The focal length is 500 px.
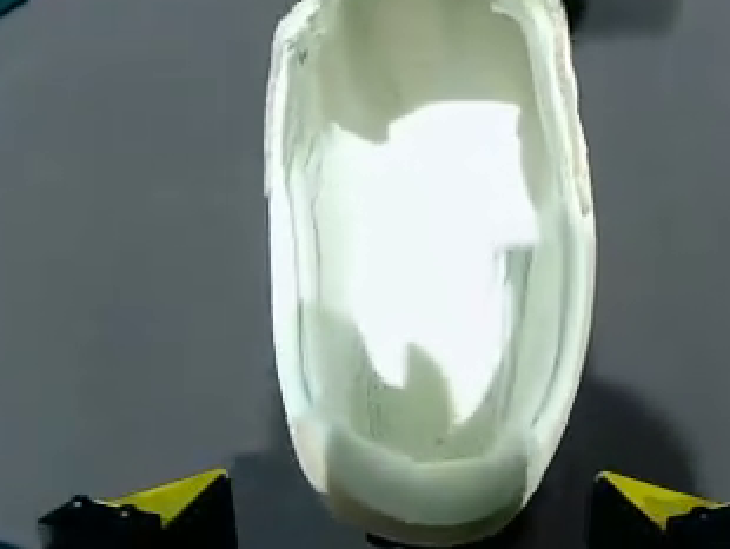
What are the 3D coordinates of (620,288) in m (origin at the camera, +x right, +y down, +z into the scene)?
(0.109, 0.005, 0.194)

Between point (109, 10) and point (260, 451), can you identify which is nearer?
point (260, 451)

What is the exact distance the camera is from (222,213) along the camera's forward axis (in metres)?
0.227

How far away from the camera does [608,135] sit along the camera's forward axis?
205 millimetres

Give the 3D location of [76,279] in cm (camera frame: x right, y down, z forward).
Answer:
(-15.6, 0.0, 23.6)

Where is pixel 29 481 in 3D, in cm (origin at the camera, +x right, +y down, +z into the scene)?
(-20.1, 11.4, 22.4)

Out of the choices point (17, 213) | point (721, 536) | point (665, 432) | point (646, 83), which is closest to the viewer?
point (721, 536)

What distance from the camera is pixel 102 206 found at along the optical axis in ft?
0.786

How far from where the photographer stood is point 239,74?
0.782ft

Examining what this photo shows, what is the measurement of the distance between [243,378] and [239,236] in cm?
6.3

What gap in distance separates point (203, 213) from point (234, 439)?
105 mm

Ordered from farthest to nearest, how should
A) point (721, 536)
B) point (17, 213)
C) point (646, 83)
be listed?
point (17, 213) → point (646, 83) → point (721, 536)

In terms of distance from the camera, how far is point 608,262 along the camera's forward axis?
0.644ft

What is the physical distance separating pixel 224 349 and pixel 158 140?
0.378 feet

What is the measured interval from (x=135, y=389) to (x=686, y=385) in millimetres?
256

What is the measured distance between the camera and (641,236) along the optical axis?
0.195 metres

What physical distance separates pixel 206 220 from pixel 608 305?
0.609ft

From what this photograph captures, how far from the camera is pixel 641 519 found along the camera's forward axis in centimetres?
7.4

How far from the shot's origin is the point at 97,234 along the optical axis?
23.7 cm

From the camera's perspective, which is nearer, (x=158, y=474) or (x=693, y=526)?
(x=693, y=526)

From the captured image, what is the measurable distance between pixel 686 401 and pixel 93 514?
0.219m

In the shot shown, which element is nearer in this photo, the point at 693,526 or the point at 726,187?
the point at 693,526

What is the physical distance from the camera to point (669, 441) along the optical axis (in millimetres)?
179
